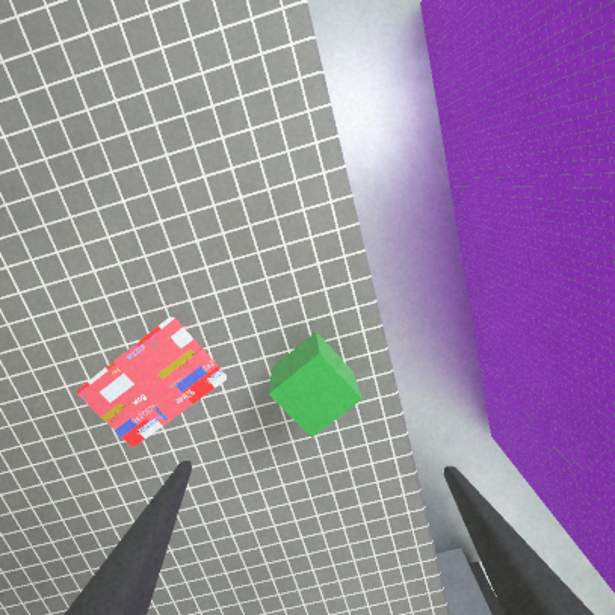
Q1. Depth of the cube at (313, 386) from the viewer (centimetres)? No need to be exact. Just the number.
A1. 24

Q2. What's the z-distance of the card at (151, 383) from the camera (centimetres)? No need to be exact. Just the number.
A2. 28

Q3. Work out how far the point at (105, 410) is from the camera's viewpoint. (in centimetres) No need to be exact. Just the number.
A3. 28

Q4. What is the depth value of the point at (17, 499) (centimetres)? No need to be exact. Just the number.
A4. 30

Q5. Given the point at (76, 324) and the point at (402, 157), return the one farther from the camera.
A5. point at (402, 157)

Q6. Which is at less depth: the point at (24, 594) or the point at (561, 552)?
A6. point at (24, 594)

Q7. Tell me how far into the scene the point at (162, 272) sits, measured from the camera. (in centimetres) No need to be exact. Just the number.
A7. 26

